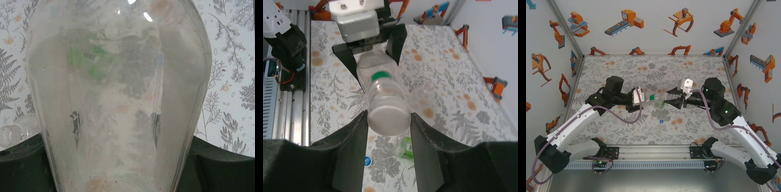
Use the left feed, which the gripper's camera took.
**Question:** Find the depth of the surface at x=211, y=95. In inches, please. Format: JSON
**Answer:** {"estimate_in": 13.1}

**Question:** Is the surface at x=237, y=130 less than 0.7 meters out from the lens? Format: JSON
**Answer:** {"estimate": true}

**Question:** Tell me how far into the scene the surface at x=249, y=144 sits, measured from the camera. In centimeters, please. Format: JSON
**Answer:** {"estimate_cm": 31.2}

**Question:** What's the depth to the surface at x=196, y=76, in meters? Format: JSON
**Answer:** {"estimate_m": 0.335}

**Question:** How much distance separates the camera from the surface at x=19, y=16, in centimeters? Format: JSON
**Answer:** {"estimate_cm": 44.3}

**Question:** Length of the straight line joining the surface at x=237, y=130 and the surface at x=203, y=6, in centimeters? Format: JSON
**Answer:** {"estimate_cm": 21.9}

